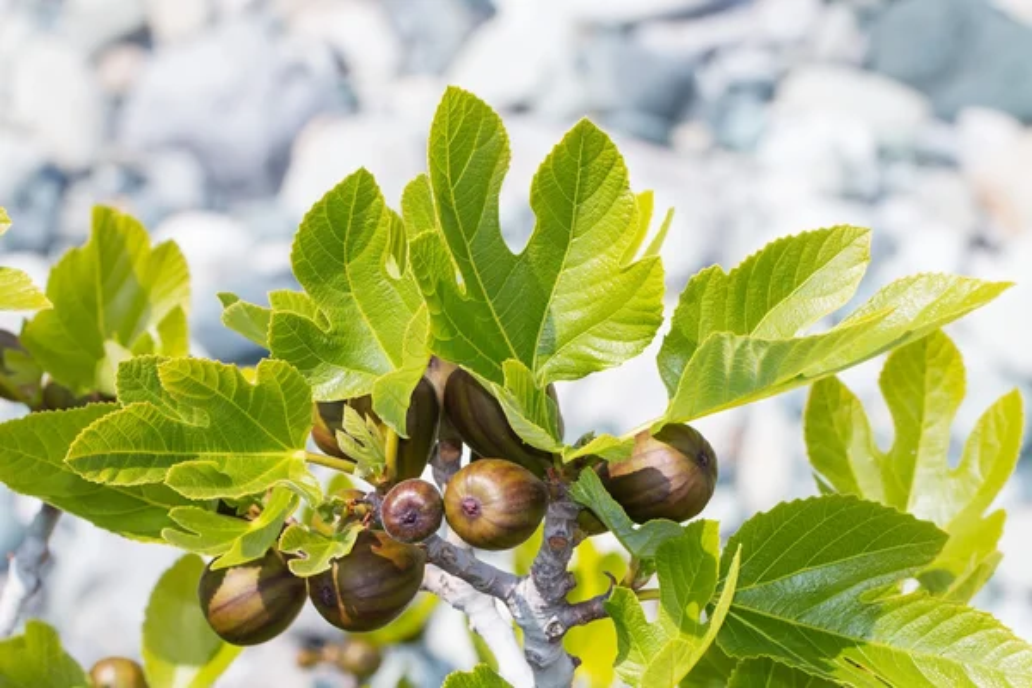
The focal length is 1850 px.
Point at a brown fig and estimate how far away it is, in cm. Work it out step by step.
Position in the image: (664, 475)
Opposite edges: (611, 494), (716, 456)
Apparent size = sqrt((716 - 611)^2 + (494 - 456)^2) = 112 px
Actual size ≈ 3.9 cm
Depth = focal length * actual size / apparent size = 1850 * 3.9 / 112 = 64.4 cm
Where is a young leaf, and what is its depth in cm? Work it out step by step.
Position in the image: (809, 355)
Opposite edges: (671, 389), (1008, 286)
Apparent size = sqrt((1008 - 671)^2 + (389 - 286)^2) = 352 px
Actual size ≈ 11.4 cm
Depth = focal length * actual size / apparent size = 1850 * 11.4 / 352 = 59.9 cm
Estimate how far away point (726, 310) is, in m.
0.629
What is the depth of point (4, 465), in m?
0.653
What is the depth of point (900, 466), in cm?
78.3
